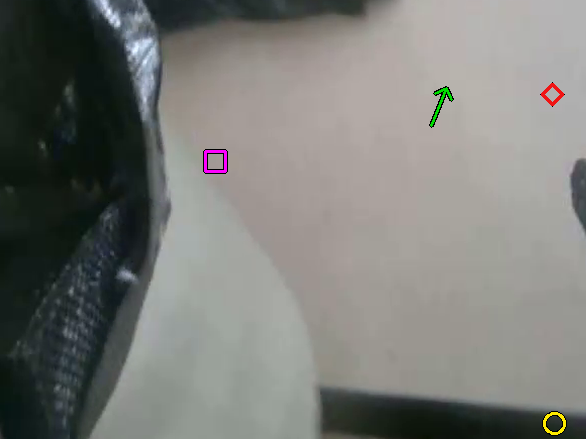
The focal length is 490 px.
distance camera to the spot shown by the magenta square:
49.7 cm
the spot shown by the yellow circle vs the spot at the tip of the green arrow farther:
The spot shown by the yellow circle
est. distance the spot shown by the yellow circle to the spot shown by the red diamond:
35.7 cm
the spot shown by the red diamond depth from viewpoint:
39.0 cm
